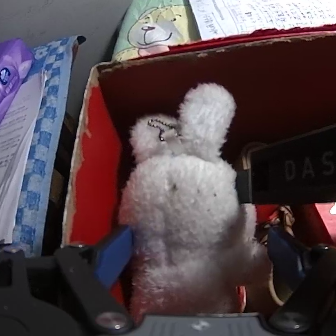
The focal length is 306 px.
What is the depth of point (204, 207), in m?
0.144
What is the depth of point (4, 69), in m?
0.387
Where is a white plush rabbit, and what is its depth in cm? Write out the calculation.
Position in the image: (184, 195)
Endpoints: (119, 210), (237, 195)
Size in the image = sqrt((237 - 119)**2 + (210 - 195)**2) = 119 px
Actual size ~ 6.2 cm
Depth = focal length * actual size / size in the image = 306 * 6.2 / 119 = 15.9 cm
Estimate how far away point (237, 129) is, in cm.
22.7
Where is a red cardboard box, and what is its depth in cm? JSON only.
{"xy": [94, 147], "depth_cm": 16.3}
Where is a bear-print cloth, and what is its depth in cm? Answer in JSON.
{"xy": [153, 29], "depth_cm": 42.2}
